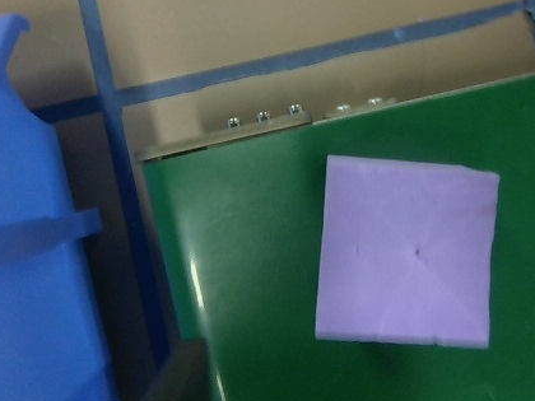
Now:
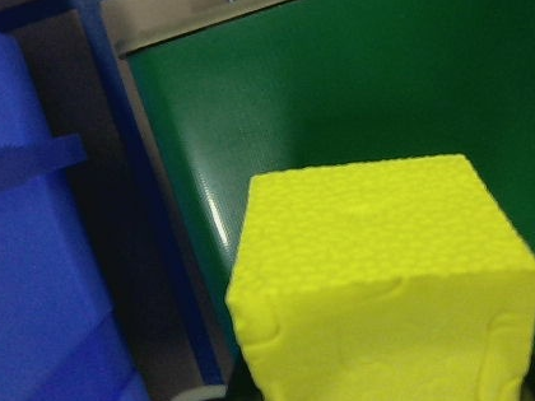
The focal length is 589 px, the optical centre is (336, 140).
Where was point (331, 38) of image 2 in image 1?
[304, 165]
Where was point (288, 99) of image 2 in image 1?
[266, 210]
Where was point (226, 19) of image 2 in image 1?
[223, 143]
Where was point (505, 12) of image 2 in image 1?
[441, 156]
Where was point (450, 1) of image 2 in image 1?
[399, 144]
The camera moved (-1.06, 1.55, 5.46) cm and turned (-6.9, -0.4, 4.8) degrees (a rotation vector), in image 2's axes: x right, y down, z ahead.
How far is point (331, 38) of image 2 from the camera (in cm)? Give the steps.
Match in image 1: (304, 165)
Lens distortion: small
Corrected for the turn = (304, 165) rotated by (6.9, 0.4, -4.8) degrees = (307, 96)
Shift in y = 96 - 38 = 58 px
Pixels from centre = 96 - 140 = -44 px
Depth = (focal length * move down - pixels from centre * move ahead) / shift = (589 * 1.55 - (-44) * 5.46) / 58 = (912.95 - (-240.24)) / 58 = 1153.19 / 58 = 19.9 cm
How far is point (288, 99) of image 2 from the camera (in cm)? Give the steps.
Match in image 1: (266, 210)
Lens distortion: small
Corrected for the turn = (266, 210) rotated by (6.9, 0.4, -4.8) degrees = (274, 144)
Shift in y = 144 - 99 = 45 px
Pixels from centre = 144 - 140 = 4 px
Depth = (focal length * move down - pixels from centre * move ahead) / shift = (589 * 1.55 - 4 * 5.46) / 45 = (912.95 - 21.84) / 45 = 891.11 / 45 = 19.8 cm
